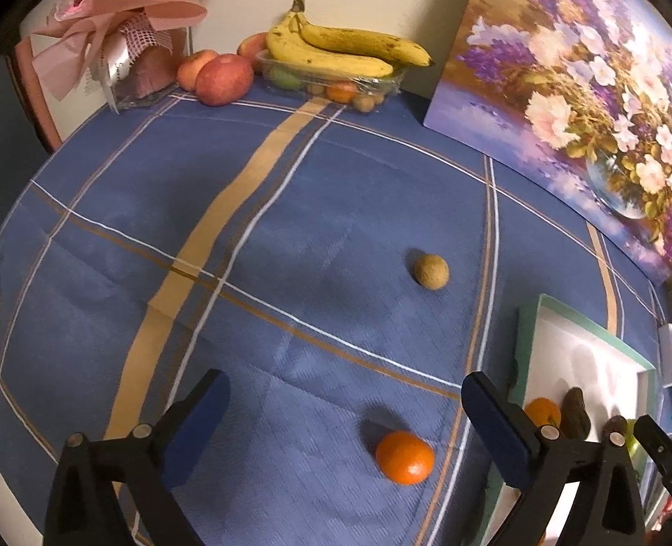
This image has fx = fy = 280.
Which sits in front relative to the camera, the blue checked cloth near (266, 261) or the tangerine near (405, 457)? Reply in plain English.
The tangerine, it seems.

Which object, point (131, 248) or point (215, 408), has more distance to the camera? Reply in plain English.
Point (131, 248), it's more distant.

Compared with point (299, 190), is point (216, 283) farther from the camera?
no

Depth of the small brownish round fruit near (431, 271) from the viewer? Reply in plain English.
19.1 cm, roughly.

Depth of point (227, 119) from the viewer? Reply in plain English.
Depth: 27.5 cm.

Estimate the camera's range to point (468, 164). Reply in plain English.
Depth: 28.4 cm.

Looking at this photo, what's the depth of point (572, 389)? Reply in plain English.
About 16.4 cm from the camera.

